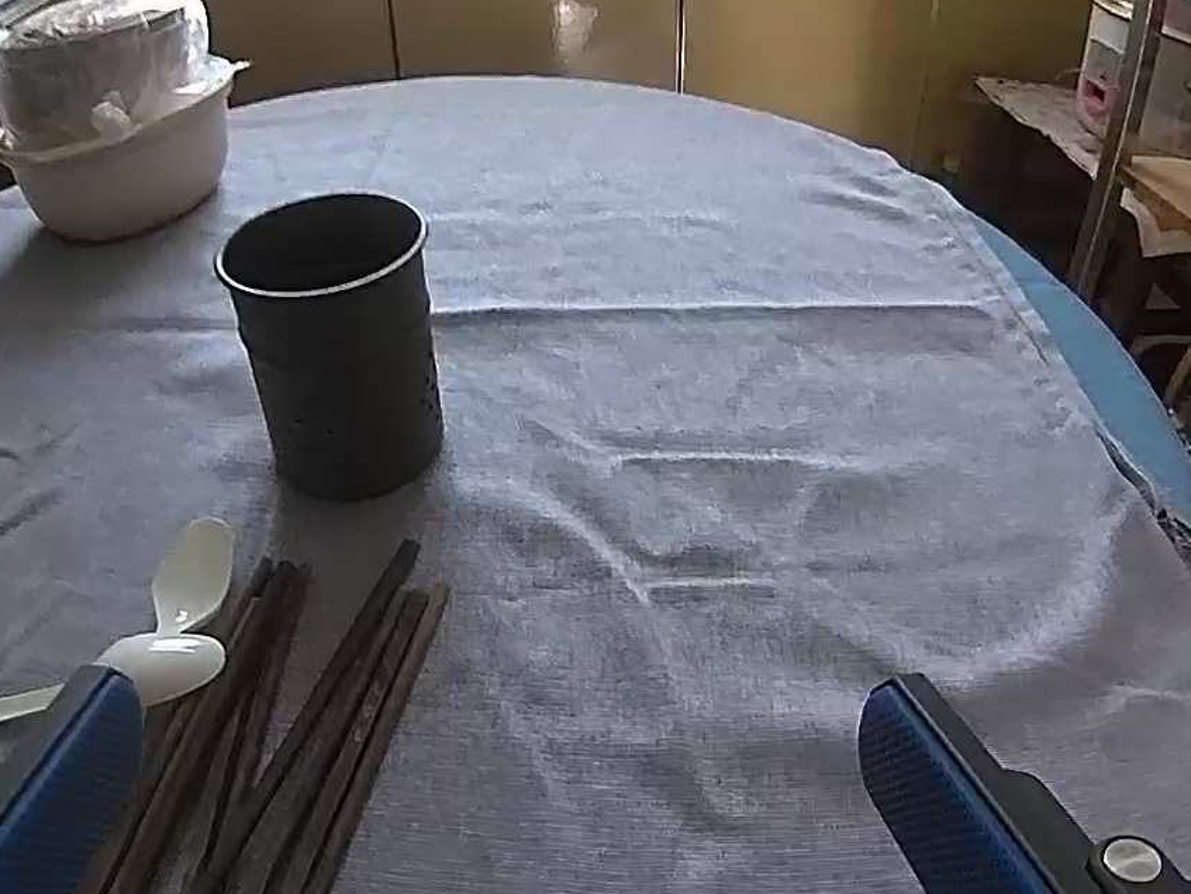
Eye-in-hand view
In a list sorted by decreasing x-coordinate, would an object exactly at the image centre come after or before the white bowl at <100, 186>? before
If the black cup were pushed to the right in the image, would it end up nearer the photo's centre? yes
